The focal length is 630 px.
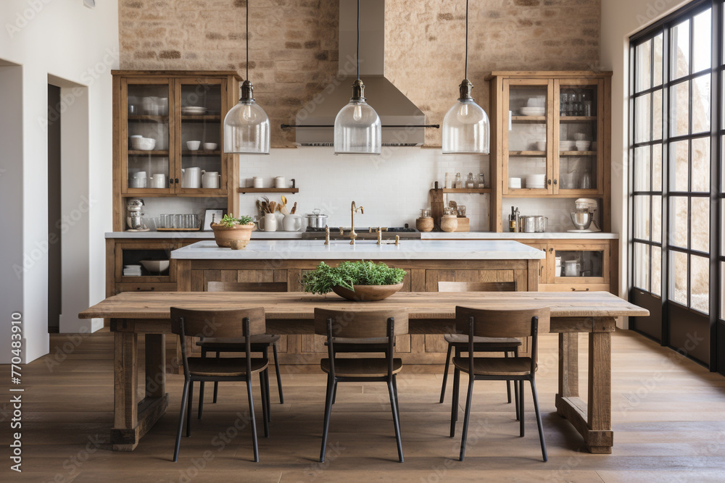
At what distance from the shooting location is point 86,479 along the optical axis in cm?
308

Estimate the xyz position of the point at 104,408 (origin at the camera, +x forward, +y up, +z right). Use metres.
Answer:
(4.14, -1.10, -1.70)

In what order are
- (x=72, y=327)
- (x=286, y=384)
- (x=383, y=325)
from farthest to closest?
(x=72, y=327)
(x=286, y=384)
(x=383, y=325)

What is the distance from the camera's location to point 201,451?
346 cm

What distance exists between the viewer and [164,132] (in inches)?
279

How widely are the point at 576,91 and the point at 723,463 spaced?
4.80 meters

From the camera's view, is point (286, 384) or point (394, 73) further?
point (394, 73)

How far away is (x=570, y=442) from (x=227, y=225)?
120 inches

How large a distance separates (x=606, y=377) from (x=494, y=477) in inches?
34.2

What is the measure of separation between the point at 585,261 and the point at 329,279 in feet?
14.1

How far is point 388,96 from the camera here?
22.8 ft

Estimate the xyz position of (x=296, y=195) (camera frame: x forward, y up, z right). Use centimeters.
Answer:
(770, 56, -81)

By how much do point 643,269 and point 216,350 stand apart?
462cm

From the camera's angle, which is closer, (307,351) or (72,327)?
(307,351)

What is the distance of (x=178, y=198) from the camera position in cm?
764

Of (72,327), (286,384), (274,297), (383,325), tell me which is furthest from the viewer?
(72,327)

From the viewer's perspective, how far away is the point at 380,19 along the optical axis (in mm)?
7035

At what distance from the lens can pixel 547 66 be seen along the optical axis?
7.51 meters

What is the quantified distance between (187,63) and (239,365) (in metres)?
5.12

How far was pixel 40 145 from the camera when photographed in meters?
5.38

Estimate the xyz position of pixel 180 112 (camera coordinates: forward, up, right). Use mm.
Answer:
(7051, 1446, -2035)

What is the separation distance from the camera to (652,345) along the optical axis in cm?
596

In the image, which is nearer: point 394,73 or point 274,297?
point 274,297
